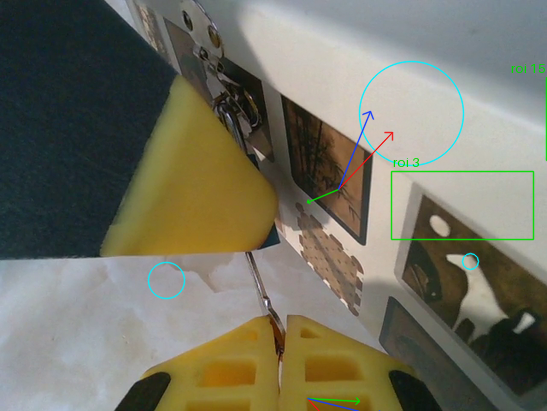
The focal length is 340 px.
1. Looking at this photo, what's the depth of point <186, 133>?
Roughly 0.062 meters
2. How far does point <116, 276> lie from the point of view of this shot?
Roughly 0.182 meters
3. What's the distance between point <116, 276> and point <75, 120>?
Roughly 0.147 meters
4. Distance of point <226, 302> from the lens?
Roughly 0.163 meters
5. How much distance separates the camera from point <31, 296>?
Roughly 0.185 meters
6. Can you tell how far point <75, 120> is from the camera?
Roughly 0.054 meters
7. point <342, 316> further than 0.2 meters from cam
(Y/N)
N
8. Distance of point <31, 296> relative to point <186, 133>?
Roughly 0.182 meters
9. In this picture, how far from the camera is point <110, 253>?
Roughly 0.059 meters
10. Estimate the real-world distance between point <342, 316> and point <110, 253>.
Roughly 0.116 meters
